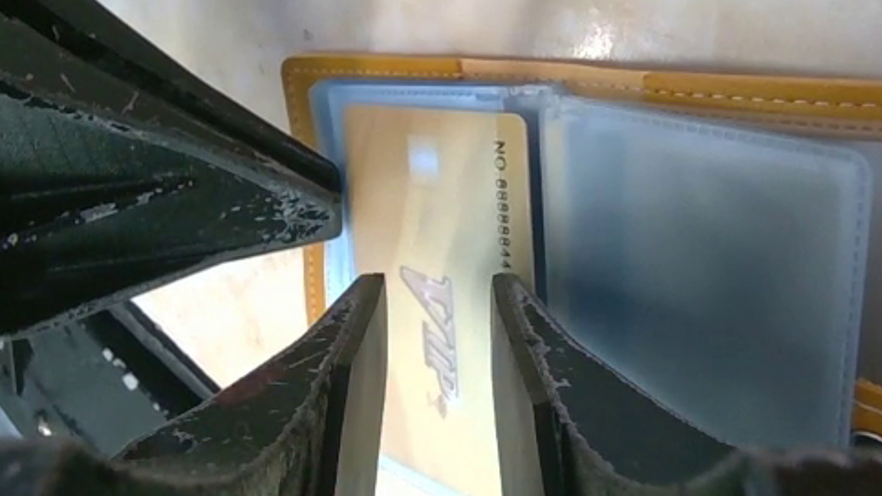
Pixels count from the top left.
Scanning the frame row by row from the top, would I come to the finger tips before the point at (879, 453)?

yes

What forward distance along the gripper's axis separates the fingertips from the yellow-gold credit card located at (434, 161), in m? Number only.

0.028

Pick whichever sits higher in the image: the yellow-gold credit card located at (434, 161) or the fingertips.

the yellow-gold credit card located at (434, 161)

